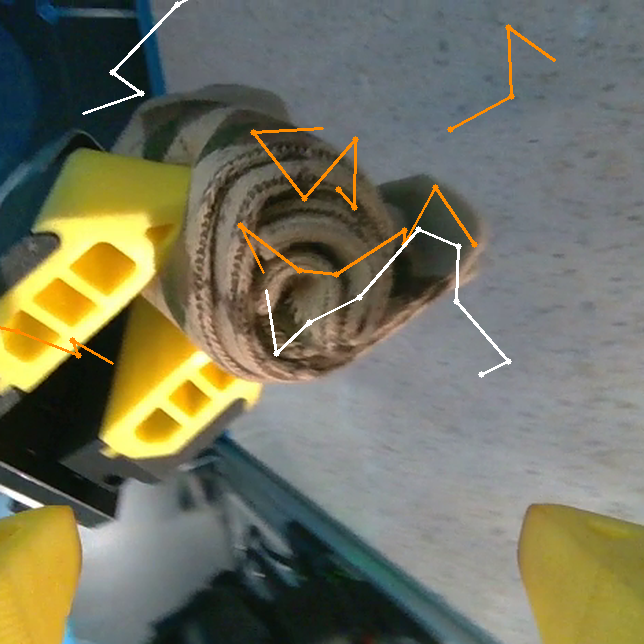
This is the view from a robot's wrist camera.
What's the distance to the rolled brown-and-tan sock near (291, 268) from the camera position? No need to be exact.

96 mm

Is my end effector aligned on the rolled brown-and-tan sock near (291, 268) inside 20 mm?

no

